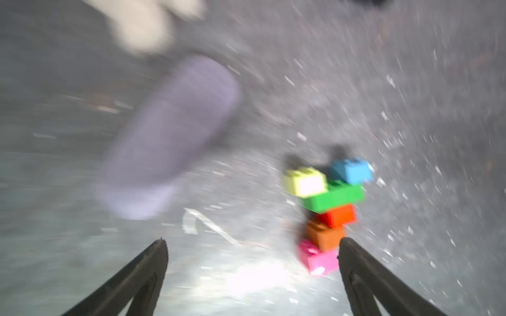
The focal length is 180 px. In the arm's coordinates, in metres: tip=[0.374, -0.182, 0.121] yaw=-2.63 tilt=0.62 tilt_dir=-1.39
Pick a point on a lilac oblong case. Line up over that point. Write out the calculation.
Lilac oblong case: pixel (169, 137)
Spot straight below the gripper: (231, 210)
Gap right in the image ≈ -0.059 m
Gap up in the image ≈ 0.068 m
Image right, in the arm's axes = (cos(yaw), sin(yaw)) = (cos(-2.63), sin(-2.63)) = (-0.872, -0.490)
Image up, in the arm's axes = (-sin(yaw), cos(yaw)) = (0.490, -0.872)
Move = gap right · image right + gap up · image up = -0.059 · (-0.872, -0.490) + 0.068 · (0.490, -0.872) = (0.085, -0.030) m
New position = tip + move = (0.374, -0.182) + (0.085, -0.030) = (0.459, -0.212) m
Length of the move = √(0.085² + (-0.030)²) = 0.090 m
Lined up before the move (within 0.02 m)? 0.090 ≥ 0.02, so no
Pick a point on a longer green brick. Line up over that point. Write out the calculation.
Longer green brick: pixel (335, 198)
Spot straight below the gripper: (231, 210)
Gap right in the image ≈ 0.110 m
Gap up in the image ≈ 0.013 m
Image right, in the arm's axes = (cos(yaw), sin(yaw)) = (cos(-2.63), sin(-2.63)) = (-0.872, -0.490)
Image up, in the arm's axes = (-sin(yaw), cos(yaw)) = (0.490, -0.872)
Move = gap right · image right + gap up · image up = 0.110 · (-0.872, -0.490) + 0.013 · (0.490, -0.872) = (-0.090, -0.065) m
New position = tip + move = (0.374, -0.182) + (-0.090, -0.065) = (0.284, -0.247) m
Length of the move = √((-0.090)² + (-0.065)²) = 0.111 m
Lined up before the move (within 0.02 m)? 0.111 ≥ 0.02, so no
